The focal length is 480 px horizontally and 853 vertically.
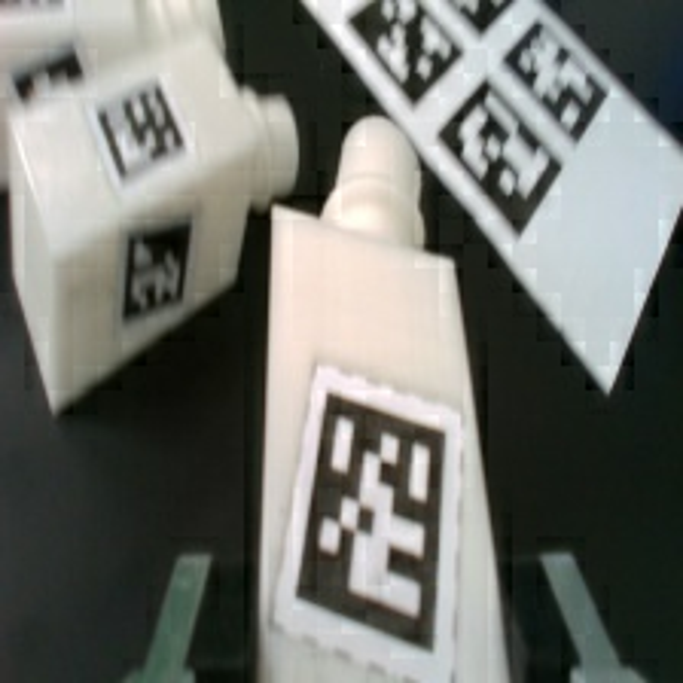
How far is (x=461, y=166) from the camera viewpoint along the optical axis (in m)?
0.24

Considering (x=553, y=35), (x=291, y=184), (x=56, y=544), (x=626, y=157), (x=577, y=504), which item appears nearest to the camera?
(x=56, y=544)

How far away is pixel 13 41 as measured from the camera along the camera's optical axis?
161 mm

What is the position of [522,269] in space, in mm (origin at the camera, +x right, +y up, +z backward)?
(82, 17, -224)

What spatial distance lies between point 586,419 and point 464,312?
0.06m

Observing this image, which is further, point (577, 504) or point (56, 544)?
point (577, 504)

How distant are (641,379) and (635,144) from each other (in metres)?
0.11

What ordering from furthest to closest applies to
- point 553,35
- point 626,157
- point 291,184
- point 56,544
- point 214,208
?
point 553,35 > point 626,157 > point 291,184 > point 214,208 > point 56,544

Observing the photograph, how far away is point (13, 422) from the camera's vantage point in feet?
0.49

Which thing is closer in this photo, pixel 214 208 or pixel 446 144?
pixel 214 208

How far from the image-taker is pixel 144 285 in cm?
15.5

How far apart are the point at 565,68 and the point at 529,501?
18.6 cm

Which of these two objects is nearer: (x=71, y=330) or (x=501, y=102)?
(x=71, y=330)

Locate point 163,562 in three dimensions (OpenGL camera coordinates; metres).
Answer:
(-0.055, -0.038, -0.145)

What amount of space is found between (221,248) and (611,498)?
15.8 cm

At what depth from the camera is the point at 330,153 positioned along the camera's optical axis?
227mm

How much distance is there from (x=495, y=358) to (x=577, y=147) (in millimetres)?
114

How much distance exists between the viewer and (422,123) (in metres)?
0.25

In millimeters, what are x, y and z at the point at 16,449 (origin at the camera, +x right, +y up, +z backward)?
(-101, -20, -148)

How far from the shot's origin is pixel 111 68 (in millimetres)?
173

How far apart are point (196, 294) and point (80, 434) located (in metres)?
0.04

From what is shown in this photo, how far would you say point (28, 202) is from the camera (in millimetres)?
140

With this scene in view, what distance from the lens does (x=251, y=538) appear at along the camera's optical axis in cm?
15.2
